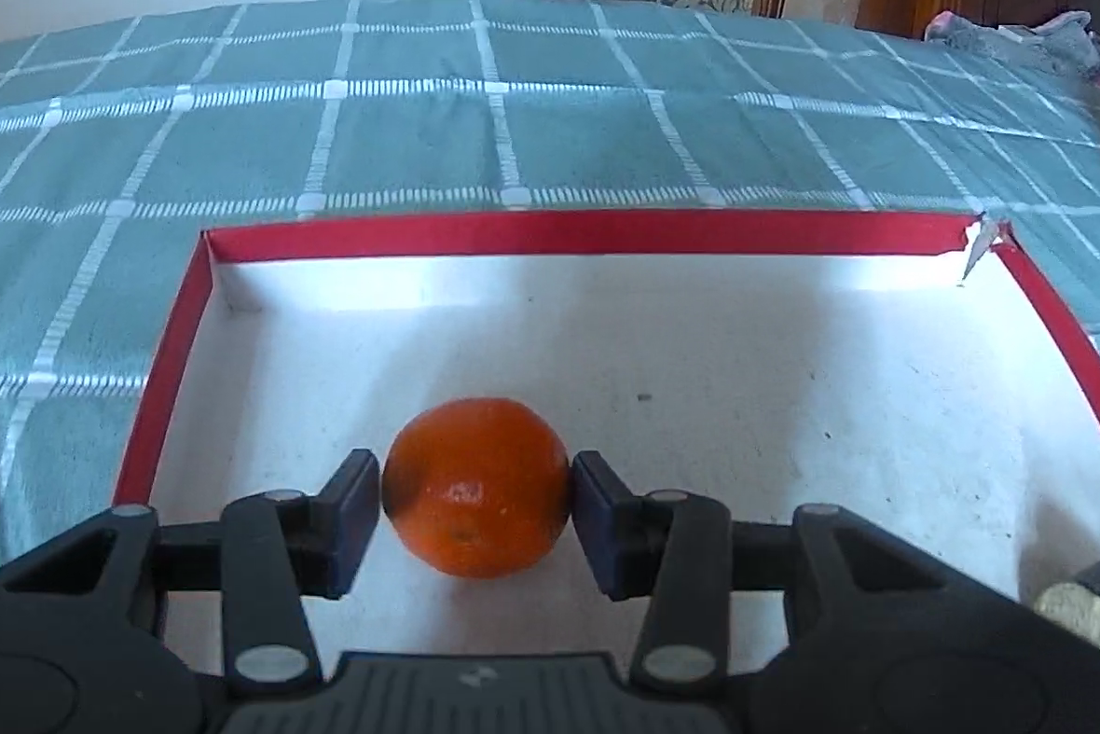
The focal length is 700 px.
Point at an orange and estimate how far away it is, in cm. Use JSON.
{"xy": [476, 473], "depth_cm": 13.4}
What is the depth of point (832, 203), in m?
0.310
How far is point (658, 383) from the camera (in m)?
0.216
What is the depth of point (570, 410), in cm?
20.8
